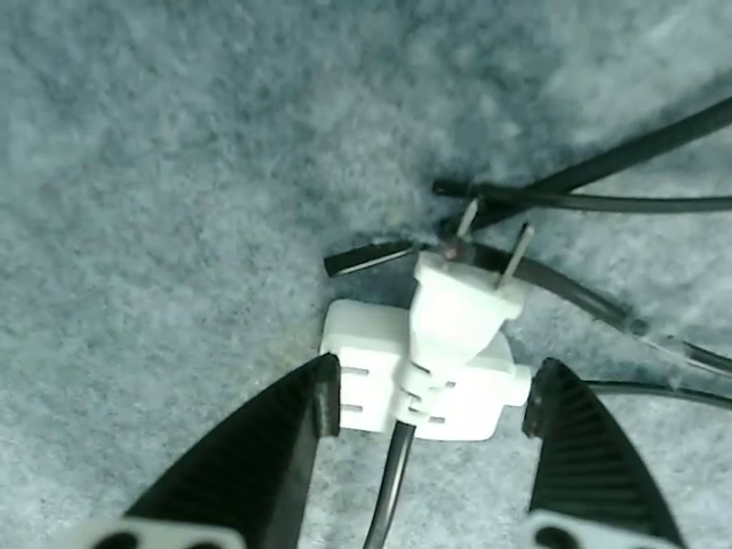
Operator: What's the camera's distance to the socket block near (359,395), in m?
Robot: roughly 0.133 meters
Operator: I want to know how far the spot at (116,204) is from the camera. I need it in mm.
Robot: roughly 129 millimeters
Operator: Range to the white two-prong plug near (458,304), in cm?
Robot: roughly 11.3 centimeters
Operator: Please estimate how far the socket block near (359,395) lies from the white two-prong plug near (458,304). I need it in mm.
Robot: roughly 38 millimeters
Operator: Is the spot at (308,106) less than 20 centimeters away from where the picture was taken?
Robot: yes
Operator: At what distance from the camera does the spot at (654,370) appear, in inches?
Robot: roughly 5.7 inches
